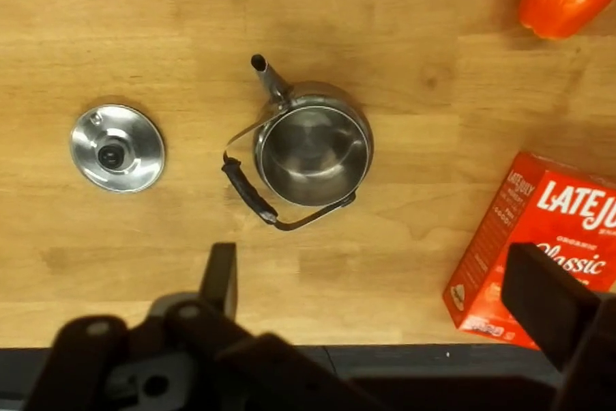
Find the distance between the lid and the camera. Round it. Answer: 50 cm
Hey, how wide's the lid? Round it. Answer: 9 cm
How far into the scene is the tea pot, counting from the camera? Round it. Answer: 52 cm
